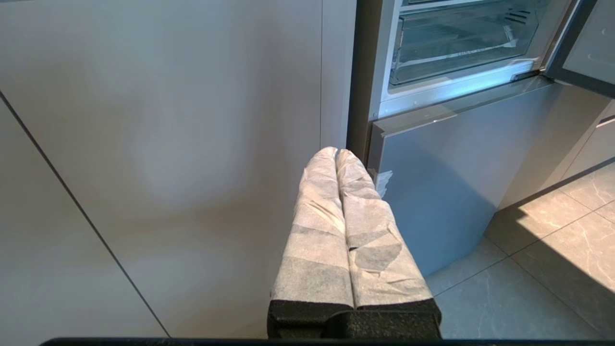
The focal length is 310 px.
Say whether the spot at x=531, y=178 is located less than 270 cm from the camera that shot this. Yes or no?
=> Yes.
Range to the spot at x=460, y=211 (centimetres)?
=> Somewhere near 101.6 cm.
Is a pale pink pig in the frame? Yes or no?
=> No.
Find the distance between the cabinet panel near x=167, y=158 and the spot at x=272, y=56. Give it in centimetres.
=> Just about 25.1 cm.
